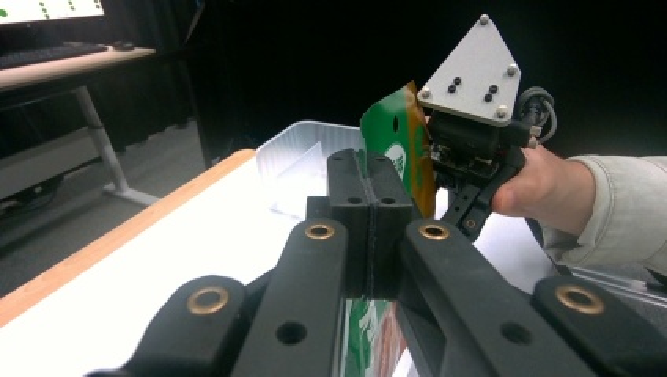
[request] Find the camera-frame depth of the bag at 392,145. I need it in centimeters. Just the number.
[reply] 16.2
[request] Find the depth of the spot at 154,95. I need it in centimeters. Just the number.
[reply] 228.9
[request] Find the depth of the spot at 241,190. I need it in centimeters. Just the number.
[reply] 55.6
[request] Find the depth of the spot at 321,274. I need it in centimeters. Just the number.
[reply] 6.4
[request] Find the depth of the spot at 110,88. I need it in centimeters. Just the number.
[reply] 204.8
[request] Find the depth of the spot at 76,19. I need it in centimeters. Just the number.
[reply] 155.9
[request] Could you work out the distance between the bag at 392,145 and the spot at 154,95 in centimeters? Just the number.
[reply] 253.4
